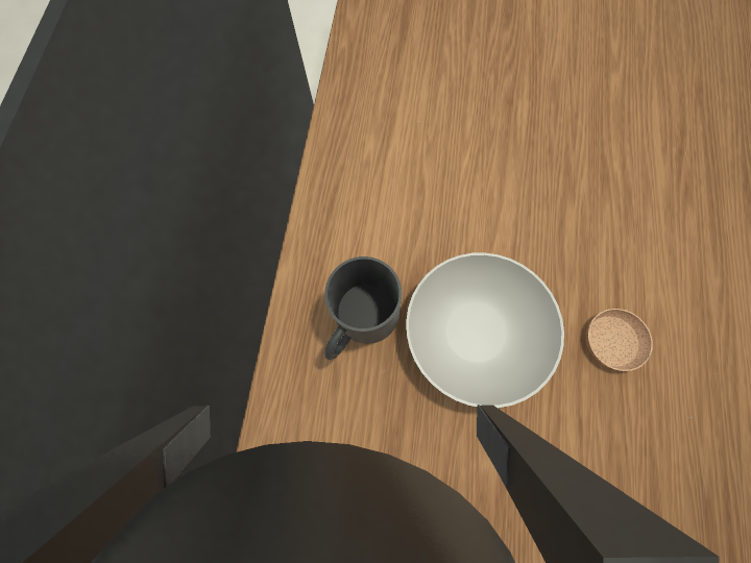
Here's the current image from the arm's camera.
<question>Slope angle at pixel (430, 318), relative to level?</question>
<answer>about 38°</answer>
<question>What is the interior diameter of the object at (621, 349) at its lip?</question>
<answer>about 7.2cm</answer>
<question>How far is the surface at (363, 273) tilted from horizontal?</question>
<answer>about 90°</answer>
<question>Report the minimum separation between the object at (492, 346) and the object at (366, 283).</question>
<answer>about 0.9cm</answer>
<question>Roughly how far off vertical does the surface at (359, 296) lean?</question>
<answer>about 90°</answer>
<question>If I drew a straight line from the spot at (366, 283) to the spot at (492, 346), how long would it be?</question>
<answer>about 17.8cm</answer>
